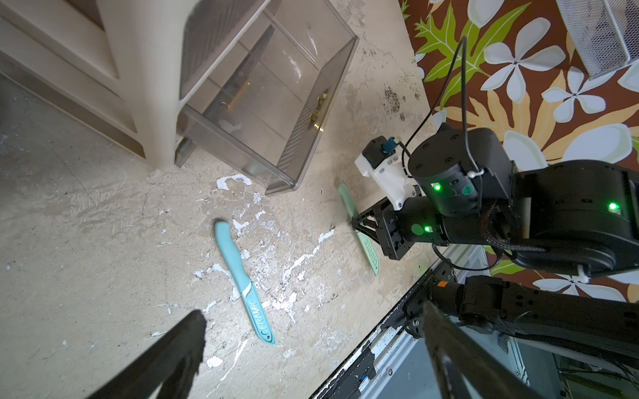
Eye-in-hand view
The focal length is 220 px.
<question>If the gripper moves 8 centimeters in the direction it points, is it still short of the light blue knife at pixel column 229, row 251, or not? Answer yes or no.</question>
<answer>Yes</answer>
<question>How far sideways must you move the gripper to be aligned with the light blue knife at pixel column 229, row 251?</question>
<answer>0.109 meters to the left</answer>
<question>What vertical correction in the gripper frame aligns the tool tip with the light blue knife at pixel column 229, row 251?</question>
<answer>0.095 meters down</answer>
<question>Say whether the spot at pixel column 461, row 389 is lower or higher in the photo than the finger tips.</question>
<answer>Lower</answer>
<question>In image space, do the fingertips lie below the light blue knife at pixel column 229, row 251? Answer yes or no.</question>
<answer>Yes</answer>
